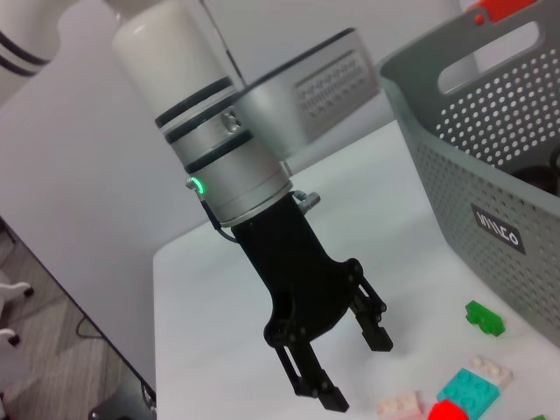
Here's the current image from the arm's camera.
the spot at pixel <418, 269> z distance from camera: 0.519 m
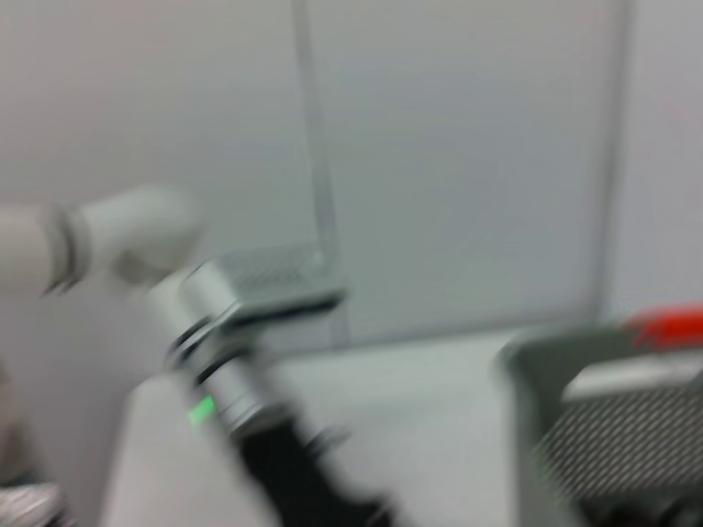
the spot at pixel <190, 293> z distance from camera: 0.470 m
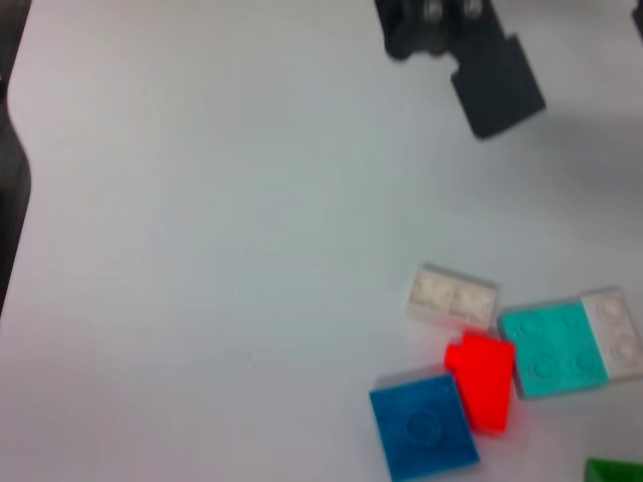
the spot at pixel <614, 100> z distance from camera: 0.272 m
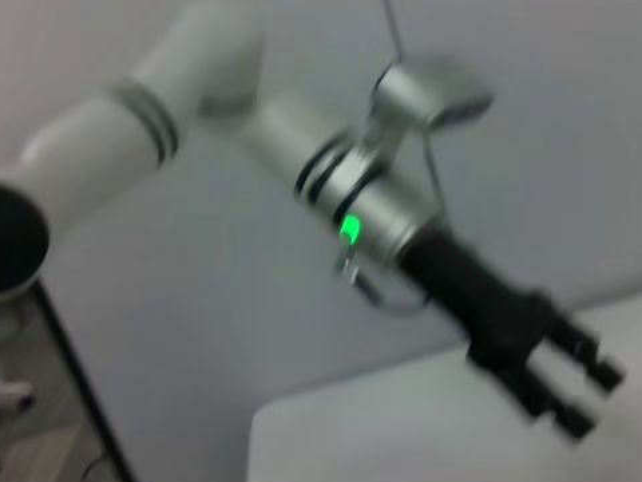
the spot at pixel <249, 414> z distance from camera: 0.838 m
